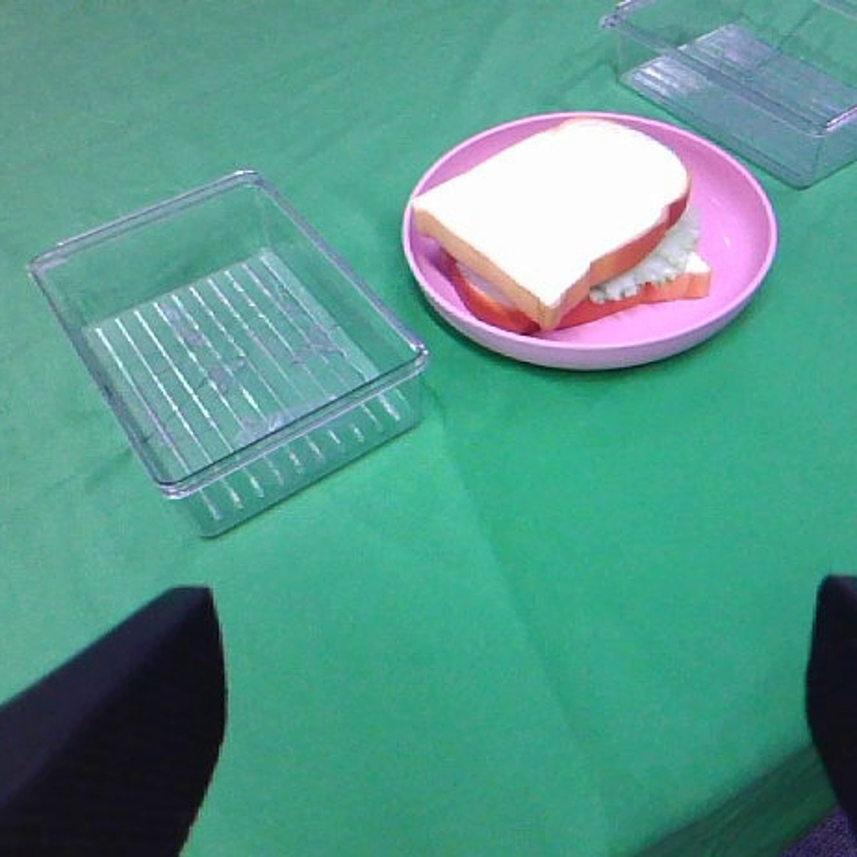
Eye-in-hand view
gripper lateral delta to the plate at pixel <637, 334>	Right: 7.3 cm
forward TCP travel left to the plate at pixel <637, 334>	37.1 cm
